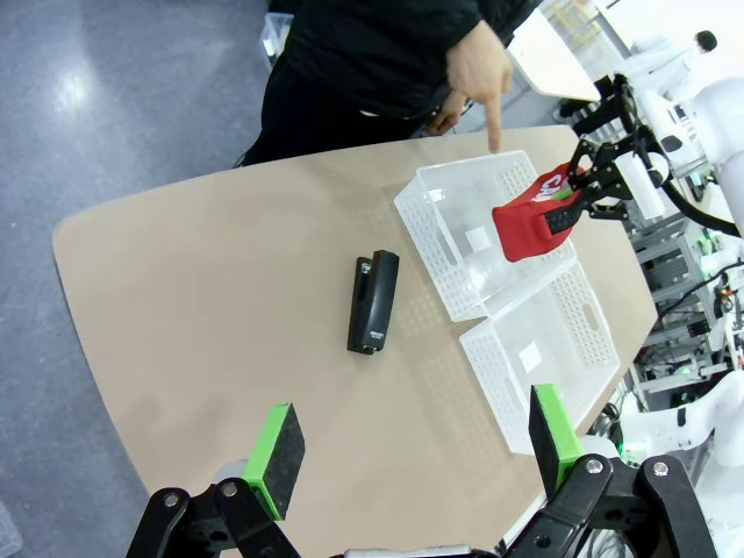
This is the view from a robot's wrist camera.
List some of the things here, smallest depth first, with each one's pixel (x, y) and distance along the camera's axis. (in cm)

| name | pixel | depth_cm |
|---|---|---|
| black stapler | [376, 278] | 46.9 |
| white plastic basket | [445, 209] | 63.4 |
| white plastic basket | [558, 333] | 70.0 |

